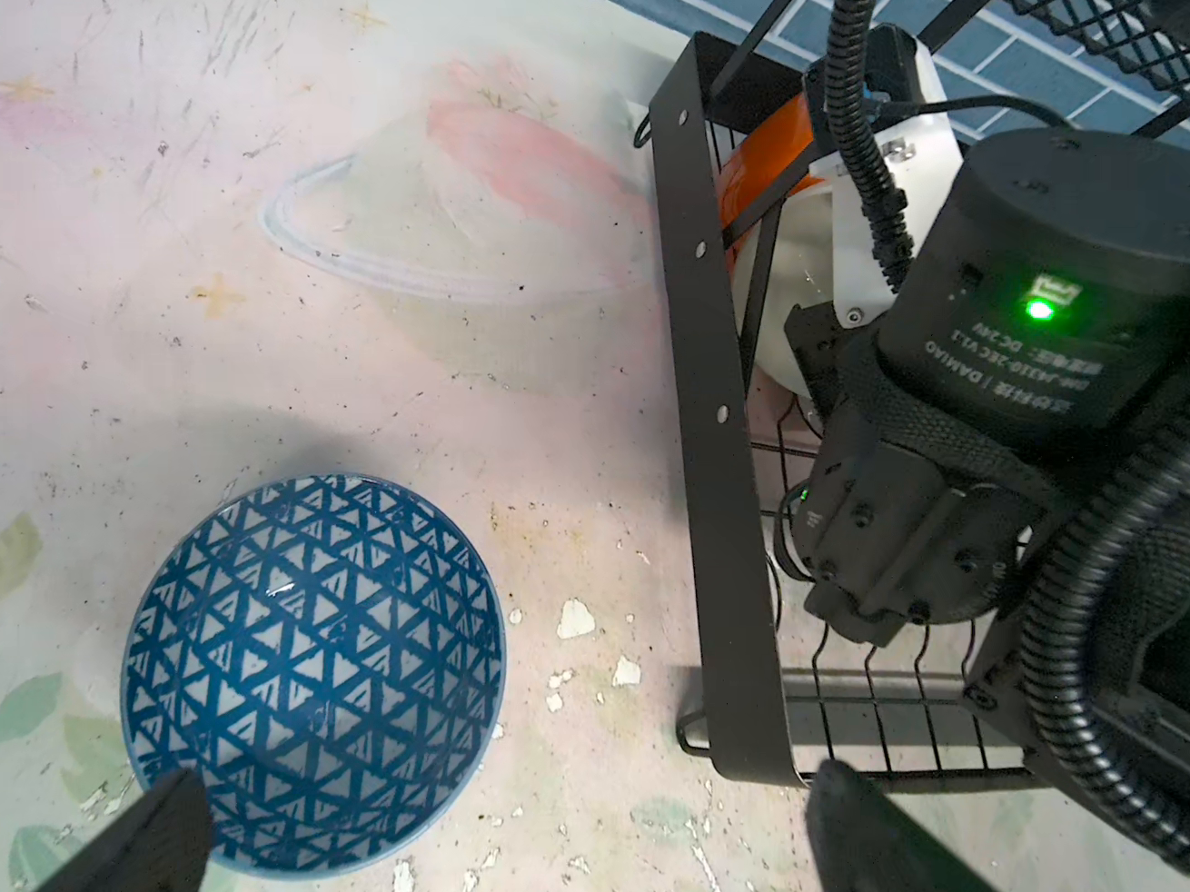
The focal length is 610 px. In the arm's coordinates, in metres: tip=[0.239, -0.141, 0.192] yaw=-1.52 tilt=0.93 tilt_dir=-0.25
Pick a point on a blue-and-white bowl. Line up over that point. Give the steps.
Blue-and-white bowl: pixel (316, 671)
Where the gripper would land: (354, 732)
Error right in the picture: about -0.015 m
Error up in the picture: about 0.020 m
Picture right, in the arm's axes = (cos(yaw), sin(yaw)) = (cos(-1.52), sin(-1.52)) = (0.051, -0.999)
Picture up, in the arm's axes = (-sin(yaw), cos(yaw)) = (0.999, 0.051)
Move = error right * picture right + error up * picture up = -0.015 * (0.051, -0.999) + 0.020 * (0.999, 0.051) = (0.019, 0.016) m
Target = tip + move = (0.239, -0.141) + (0.019, 0.016) = (0.258, -0.125) m
Length of the move = sqrt(0.019^2 + 0.016^2) = 0.025 m
Already lined up (within 0.02 m)? 0.025 >= 0.02, so no
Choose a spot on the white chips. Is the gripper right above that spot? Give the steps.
White chips: pixel (574, 621)
Where the gripper would land: (354, 732)
Error right in the picture: about 0.108 m
Error up in the picture: about 0.045 m
Picture right, in the arm's axes = (cos(yaw), sin(yaw)) = (cos(-1.52), sin(-1.52)) = (0.051, -0.999)
Picture up, in the arm's axes = (-sin(yaw), cos(yaw)) = (0.999, 0.051)
Move = error right * picture right + error up * picture up = 0.108 * (0.051, -0.999) + 0.045 * (0.999, 0.051) = (0.050, -0.106) m
Target = tip + move = (0.239, -0.141) + (0.050, -0.106) = (0.289, -0.247) m
Length of the move = sqrt(0.050^2 + (-0.106)^2) = 0.117 m
Lined up (within 0.02 m)? 0.117 >= 0.02, so no
